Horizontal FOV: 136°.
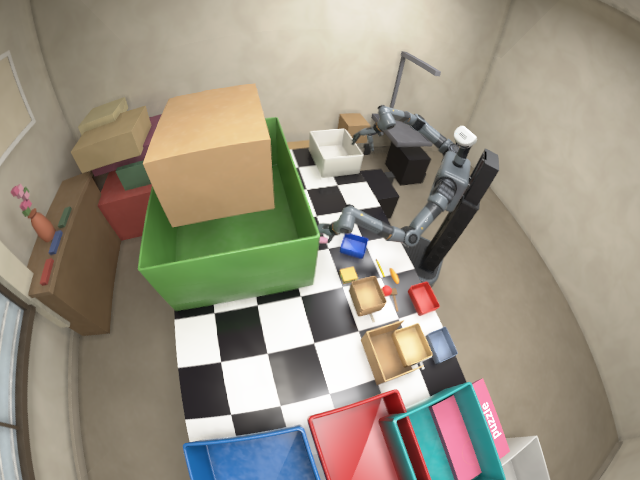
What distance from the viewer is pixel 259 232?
142.9 centimetres

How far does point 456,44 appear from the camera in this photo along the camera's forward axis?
2.155m

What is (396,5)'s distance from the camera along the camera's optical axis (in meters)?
1.752

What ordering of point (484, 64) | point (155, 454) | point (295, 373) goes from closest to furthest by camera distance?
point (295, 373) → point (155, 454) → point (484, 64)

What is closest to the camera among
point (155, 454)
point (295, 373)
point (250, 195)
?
point (250, 195)

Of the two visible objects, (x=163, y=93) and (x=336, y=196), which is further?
(x=163, y=93)

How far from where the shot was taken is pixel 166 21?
1.393 meters

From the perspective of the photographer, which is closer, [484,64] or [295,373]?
[295,373]

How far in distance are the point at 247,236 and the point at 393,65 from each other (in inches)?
90.21

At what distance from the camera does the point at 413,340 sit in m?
1.090

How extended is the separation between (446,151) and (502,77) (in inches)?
85.98

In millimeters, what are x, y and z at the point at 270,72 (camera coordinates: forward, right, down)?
(2088, -449, -1518)

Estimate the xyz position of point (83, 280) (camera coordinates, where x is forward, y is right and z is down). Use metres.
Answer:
(1.409, -1.719, 0.294)

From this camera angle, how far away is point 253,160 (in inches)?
32.85

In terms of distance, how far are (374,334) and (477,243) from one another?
196.6cm

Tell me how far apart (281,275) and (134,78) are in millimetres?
2206

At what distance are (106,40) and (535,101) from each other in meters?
4.200

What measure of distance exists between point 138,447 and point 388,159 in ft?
11.831

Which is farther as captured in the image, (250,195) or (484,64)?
(484,64)

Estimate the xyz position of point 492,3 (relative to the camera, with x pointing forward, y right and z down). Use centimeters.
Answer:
(170.8, 191.7, -262.9)

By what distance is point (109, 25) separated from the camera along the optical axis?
1.184 metres

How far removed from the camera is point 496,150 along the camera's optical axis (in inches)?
110.30

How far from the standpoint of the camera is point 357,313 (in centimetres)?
113.9
